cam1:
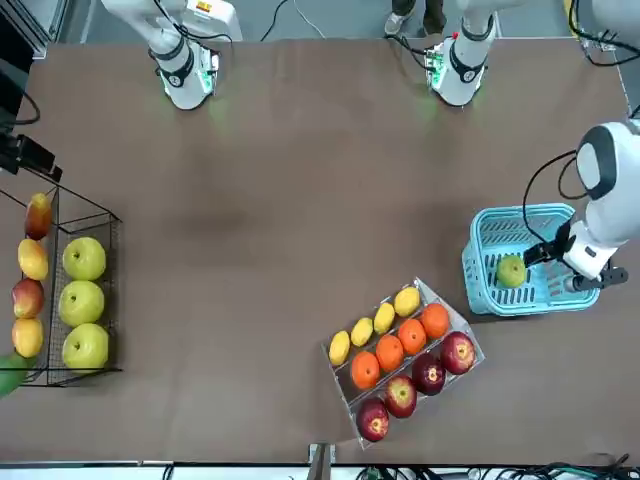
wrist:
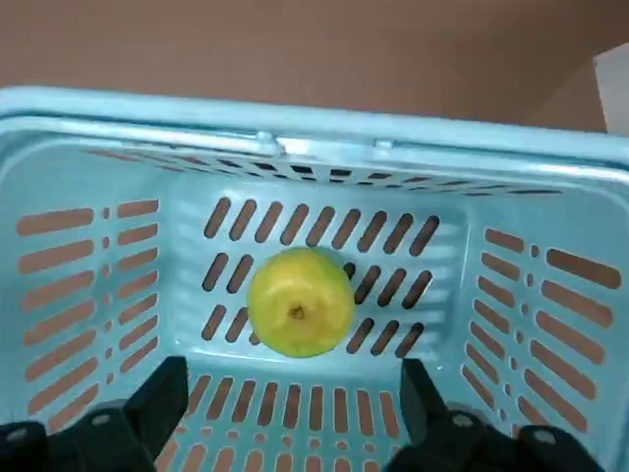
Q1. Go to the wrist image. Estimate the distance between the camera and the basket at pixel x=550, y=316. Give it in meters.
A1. ~0.220 m

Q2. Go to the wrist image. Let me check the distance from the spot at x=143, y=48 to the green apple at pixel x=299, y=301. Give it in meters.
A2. ~0.233 m

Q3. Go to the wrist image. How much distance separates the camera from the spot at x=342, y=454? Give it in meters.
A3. ~0.257 m

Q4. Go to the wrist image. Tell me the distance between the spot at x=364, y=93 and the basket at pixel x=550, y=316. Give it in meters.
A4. ~0.205 m

